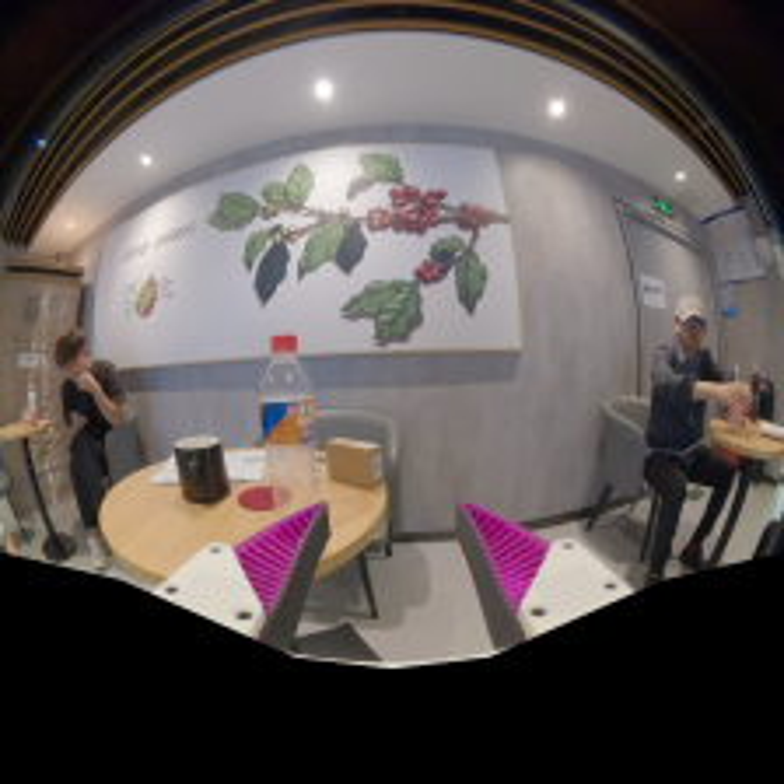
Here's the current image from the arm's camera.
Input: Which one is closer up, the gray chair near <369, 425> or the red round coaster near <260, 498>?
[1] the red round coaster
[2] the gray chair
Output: 1
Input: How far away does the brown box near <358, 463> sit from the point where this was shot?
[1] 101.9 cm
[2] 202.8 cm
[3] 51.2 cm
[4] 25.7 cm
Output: 3
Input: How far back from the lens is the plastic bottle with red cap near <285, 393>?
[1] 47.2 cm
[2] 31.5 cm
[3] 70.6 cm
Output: 2
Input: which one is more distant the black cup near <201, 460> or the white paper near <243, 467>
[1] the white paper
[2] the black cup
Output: 1
